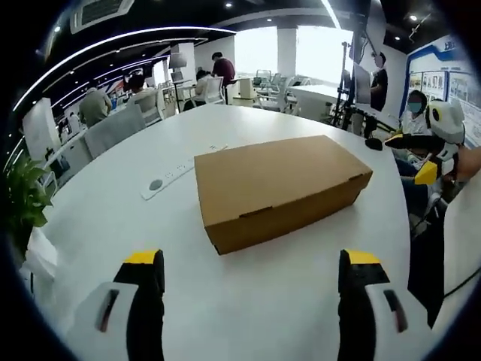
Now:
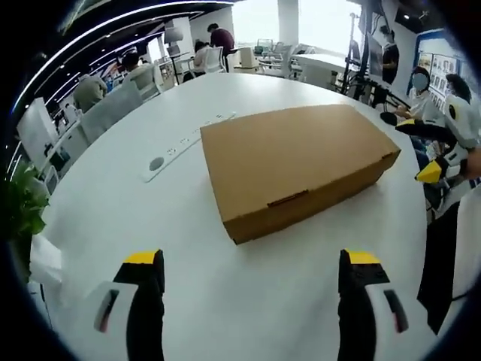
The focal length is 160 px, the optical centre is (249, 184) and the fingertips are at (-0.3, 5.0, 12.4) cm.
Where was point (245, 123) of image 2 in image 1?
[235, 152]
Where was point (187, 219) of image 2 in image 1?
[179, 232]
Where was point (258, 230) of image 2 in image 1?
[237, 240]
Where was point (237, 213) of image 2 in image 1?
[218, 220]
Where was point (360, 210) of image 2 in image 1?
[337, 228]
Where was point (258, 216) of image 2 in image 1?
[235, 226]
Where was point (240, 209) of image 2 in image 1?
[221, 218]
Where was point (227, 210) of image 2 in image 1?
[209, 218]
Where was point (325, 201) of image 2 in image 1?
[304, 216]
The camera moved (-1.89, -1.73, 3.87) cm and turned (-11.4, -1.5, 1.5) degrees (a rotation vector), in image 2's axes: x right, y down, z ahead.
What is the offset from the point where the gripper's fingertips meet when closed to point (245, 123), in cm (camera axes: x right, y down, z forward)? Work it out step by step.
Same point in image 1: (235, 152)
Lens distortion: small
Without the rotation = (235, 152) rotated by (11.4, 1.5, -1.5) degrees = (237, 118)
Disparity in x = 237 − 245 = -8 px, too small to triangulate
Depth by eye ≈ 21.5 cm
Right of the camera ≈ -0.6 cm
Down from the camera ≈ -8.5 cm
From the fingertips = (right, down, depth) − fingertips = (-0.6, -8.5, 21.5) − (-0.3, 5.0, 12.4) = (-0.3, -13.5, 9.1) cm
Between the fingers? no
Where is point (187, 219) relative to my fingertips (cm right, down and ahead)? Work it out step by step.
Same point in image 1: (179, 232)
Lens distortion: too large to triangulate
Depth by eye ≈ 23.4 cm
Right of the camera ≈ -9.7 cm
Down from the camera ≈ 5.5 cm
From the fingertips = (right, down, depth) − fingertips = (-9.7, 5.5, 23.4) − (-0.3, 5.0, 12.4) = (-9.4, 0.5, 11.0) cm
Between the fingers? no
